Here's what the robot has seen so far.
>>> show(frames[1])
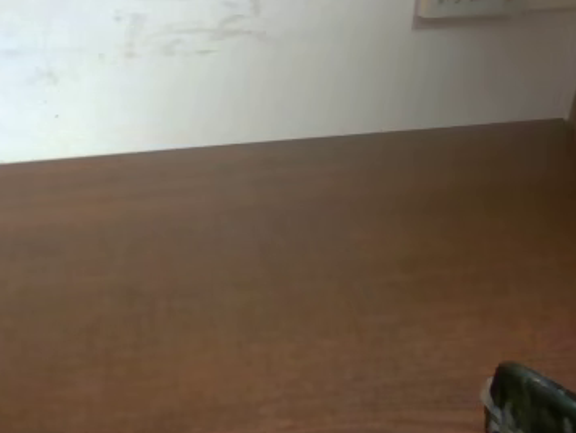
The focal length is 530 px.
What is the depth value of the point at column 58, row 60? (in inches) 20.9
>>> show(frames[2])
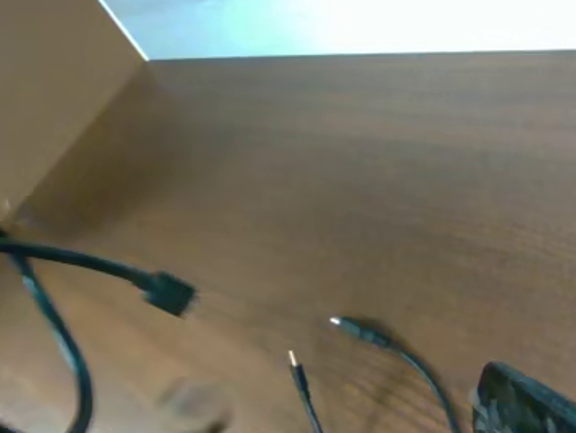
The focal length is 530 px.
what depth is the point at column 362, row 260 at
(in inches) 20.4
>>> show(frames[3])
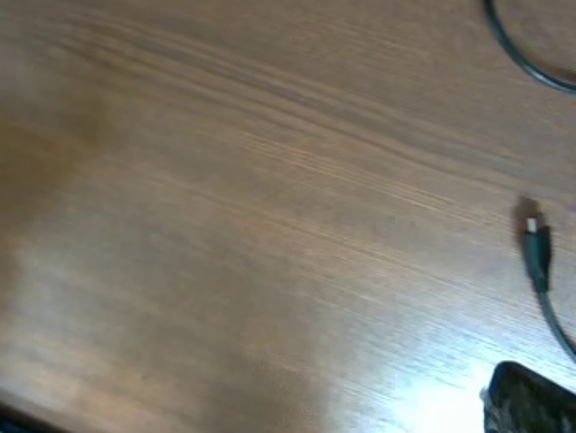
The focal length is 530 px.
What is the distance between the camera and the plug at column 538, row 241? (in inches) 14.3
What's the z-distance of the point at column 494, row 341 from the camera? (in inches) 15.2
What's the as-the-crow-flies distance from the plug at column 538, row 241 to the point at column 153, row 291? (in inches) 10.9
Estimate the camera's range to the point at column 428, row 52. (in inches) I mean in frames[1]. 25.2
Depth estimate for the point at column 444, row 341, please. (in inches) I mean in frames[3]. 15.4
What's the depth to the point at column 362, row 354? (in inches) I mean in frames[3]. 15.7
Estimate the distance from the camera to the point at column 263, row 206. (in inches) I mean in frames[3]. 15.1
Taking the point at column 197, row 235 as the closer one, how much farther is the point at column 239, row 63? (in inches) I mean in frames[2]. 9.1
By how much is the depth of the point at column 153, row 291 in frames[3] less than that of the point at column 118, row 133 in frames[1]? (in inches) 7.0
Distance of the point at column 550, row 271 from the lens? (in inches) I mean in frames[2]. 17.0
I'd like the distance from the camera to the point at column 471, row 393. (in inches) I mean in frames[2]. 15.8
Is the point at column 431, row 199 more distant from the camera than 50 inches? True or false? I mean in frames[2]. False.
